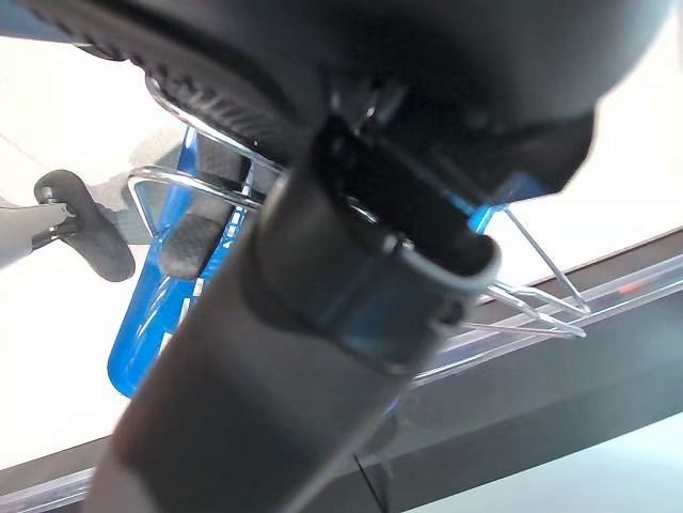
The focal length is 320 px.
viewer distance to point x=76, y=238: 47.4 centimeters.
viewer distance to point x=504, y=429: 55.2 centimeters.
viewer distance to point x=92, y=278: 52.4 centimeters.
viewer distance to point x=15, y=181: 46.4 centimeters.
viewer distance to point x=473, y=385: 50.8 centimeters.
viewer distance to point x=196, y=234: 11.5 centimeters.
